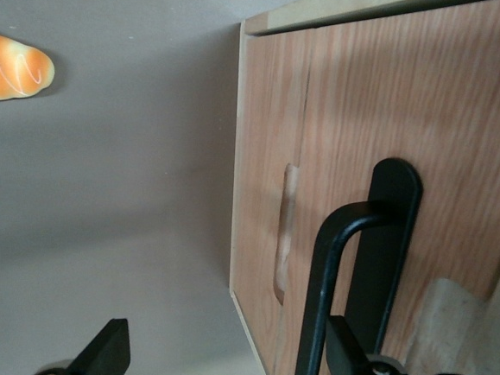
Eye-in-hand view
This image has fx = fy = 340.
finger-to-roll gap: 27.3 centimetres.
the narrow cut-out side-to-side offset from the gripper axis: 4.2 centimetres to the right.
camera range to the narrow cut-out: 26.7 centimetres.
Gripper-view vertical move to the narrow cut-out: Up.
